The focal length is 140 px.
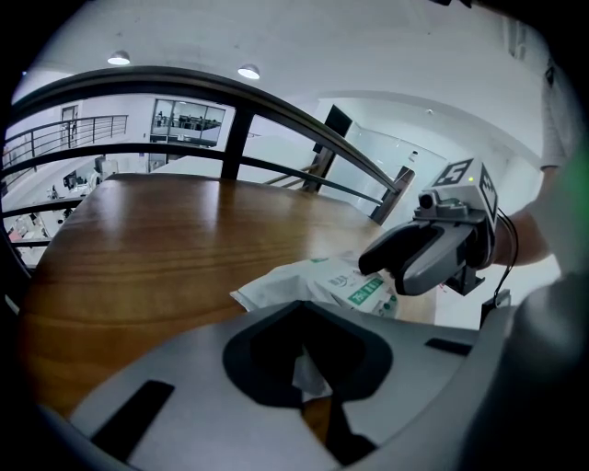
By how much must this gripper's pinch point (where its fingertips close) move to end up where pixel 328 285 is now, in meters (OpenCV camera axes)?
(0.023, -0.004, 0.022)

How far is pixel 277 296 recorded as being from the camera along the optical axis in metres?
0.120

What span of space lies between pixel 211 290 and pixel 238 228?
4.69 inches

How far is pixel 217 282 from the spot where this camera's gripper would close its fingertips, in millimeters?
98

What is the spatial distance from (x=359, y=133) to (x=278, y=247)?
15.699ft

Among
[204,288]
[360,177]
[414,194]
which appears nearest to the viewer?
[204,288]

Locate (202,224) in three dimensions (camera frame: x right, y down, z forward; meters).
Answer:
(-0.148, -0.017, 0.194)

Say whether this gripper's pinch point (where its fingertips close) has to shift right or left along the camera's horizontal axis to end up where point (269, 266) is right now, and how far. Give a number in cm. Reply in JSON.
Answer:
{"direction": "left", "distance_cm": 4.6}

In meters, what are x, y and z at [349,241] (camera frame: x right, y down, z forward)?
(0.139, 0.016, 0.357)

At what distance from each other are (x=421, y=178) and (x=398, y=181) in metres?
2.112

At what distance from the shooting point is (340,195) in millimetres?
3942

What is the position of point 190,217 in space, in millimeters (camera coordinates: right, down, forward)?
(-175, -30, 193)

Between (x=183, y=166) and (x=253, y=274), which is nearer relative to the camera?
(x=253, y=274)

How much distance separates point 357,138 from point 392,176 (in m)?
1.632

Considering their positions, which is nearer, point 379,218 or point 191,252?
point 191,252

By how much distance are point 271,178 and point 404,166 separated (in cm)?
182.7

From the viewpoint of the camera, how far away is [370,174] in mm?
884

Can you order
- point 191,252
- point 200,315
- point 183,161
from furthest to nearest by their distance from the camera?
point 183,161 > point 191,252 > point 200,315

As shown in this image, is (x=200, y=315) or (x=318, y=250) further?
(x=318, y=250)

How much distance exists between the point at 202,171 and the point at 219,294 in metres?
1.959

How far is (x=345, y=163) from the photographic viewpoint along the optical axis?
360.4 cm

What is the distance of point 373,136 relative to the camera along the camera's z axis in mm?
3117

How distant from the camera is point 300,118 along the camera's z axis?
1.378 ft

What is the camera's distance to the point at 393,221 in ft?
9.611

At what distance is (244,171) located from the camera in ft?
5.897

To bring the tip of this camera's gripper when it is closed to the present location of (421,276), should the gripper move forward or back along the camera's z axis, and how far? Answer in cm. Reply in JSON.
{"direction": "back", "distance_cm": 2.6}

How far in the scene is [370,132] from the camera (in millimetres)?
3152
